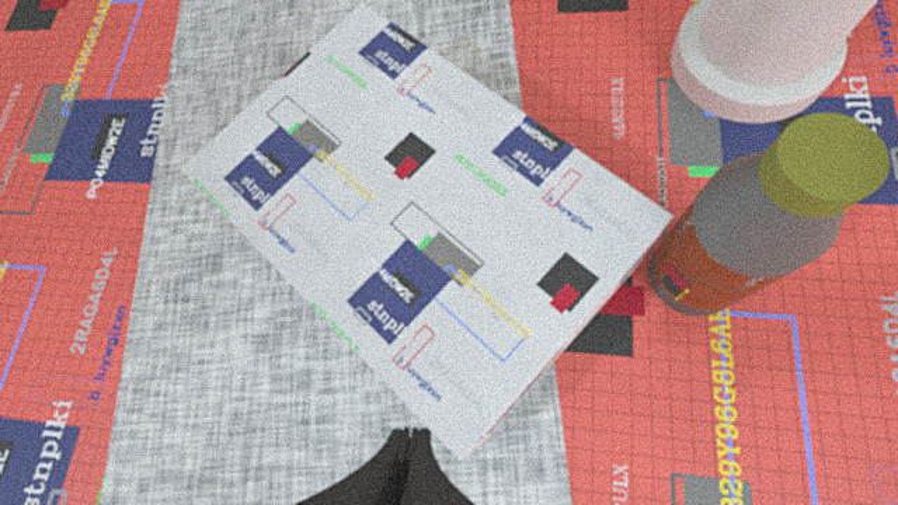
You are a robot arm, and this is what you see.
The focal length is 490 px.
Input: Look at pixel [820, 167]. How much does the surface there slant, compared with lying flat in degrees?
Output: 0
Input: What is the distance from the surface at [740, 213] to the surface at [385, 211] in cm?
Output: 14.2
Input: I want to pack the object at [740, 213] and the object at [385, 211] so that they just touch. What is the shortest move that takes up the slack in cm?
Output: 0.6
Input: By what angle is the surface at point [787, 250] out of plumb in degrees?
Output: 22
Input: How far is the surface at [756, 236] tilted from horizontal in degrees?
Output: 68
